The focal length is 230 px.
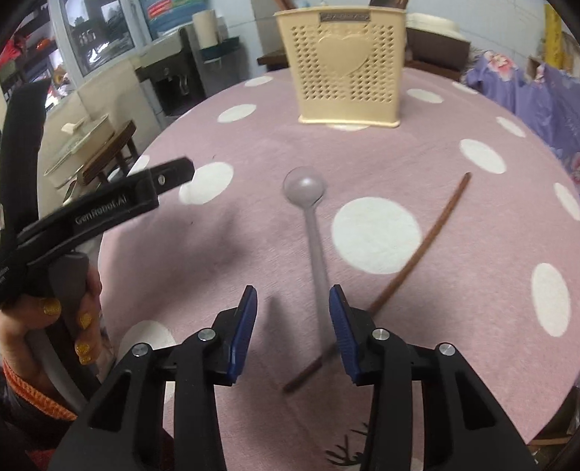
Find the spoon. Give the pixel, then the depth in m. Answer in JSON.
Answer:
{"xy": [311, 223], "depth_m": 0.178}

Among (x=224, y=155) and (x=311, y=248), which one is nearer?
(x=311, y=248)

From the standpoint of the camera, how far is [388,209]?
0.569 ft

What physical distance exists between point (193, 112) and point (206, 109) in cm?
3.3

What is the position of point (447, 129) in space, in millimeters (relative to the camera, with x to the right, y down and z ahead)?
(216, -146, 235)

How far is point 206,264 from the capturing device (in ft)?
0.565

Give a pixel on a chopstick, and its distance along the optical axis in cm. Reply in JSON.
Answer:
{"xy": [416, 261], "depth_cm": 14.3}

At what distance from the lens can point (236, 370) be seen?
0.213 ft

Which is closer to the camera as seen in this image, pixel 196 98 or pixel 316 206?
pixel 316 206

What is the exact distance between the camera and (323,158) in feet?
0.741

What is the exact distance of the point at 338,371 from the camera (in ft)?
0.369

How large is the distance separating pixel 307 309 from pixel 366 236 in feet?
0.224

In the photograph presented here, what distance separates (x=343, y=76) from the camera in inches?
8.26

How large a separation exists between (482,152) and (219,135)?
0.364 meters

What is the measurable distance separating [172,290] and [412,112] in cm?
37.3

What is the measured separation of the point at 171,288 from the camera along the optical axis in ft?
0.538

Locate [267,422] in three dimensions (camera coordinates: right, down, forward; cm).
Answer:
(-1.3, 10.8, 9.9)

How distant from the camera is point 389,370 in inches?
2.28
